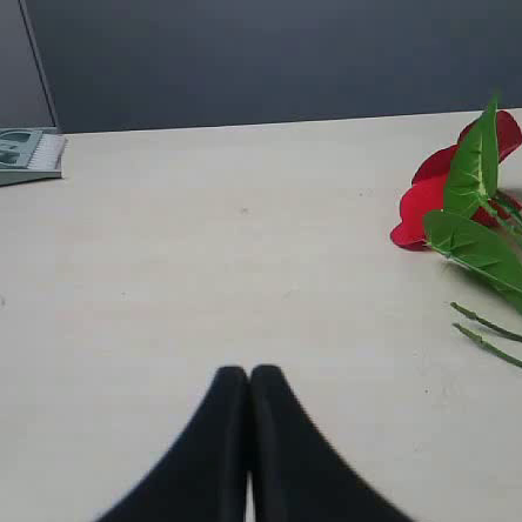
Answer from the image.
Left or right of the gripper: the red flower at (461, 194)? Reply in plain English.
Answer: In this image, the red flower at (461, 194) sits on the gripper's right.
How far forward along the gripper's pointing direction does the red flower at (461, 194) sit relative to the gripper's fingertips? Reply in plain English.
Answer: To be level with the red flower at (461, 194), the gripper must still advance 11.0 inches.
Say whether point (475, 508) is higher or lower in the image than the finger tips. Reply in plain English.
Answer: Point (475, 508) is lower in the image.
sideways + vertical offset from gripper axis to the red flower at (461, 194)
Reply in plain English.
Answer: The sideways and vertical offset from the gripper's axis to the red flower at (461, 194) is 5.8 inches right and 1.1 inches down.
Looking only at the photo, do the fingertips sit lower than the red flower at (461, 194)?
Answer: Yes.
